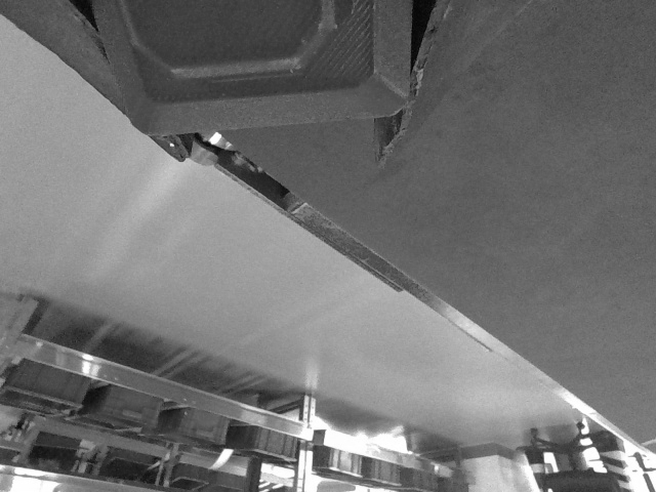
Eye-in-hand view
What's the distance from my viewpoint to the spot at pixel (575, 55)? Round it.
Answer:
13 in
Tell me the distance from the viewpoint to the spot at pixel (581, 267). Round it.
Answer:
22 in
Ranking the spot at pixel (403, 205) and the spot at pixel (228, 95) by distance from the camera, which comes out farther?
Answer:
the spot at pixel (403, 205)
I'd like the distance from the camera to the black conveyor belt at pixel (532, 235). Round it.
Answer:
20 in
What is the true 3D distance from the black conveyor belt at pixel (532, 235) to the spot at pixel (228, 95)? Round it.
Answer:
20 in
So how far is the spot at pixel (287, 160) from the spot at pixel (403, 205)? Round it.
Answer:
6 in
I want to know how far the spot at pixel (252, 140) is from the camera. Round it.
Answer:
16 in
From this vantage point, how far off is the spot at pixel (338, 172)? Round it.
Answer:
17 in
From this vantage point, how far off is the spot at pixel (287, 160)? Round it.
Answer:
17 in
